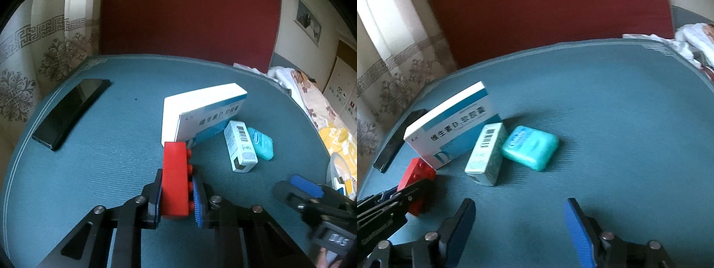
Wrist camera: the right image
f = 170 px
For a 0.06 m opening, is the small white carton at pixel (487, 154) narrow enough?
Yes

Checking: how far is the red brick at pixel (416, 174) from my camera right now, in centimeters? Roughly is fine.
The depth is 17 cm.

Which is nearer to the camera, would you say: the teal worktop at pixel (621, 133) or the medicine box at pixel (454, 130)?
The teal worktop, I think.

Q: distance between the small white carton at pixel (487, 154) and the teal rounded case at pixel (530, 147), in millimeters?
Roughly 40 mm in a straight line.

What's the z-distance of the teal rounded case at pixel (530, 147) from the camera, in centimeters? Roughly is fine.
About 15 cm.

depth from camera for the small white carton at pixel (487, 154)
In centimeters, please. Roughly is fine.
Estimated at 16 cm.

